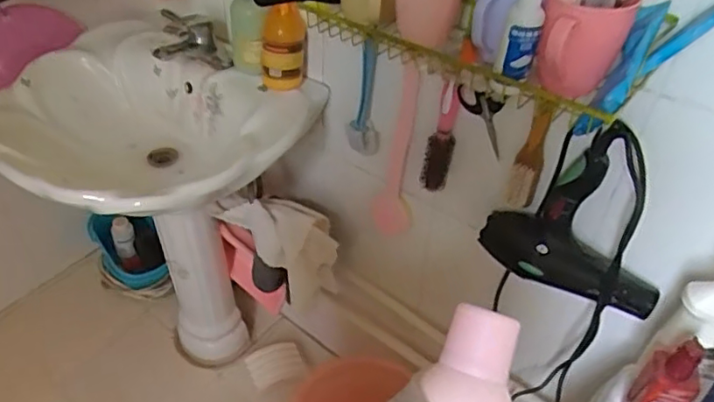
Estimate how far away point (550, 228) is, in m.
0.718
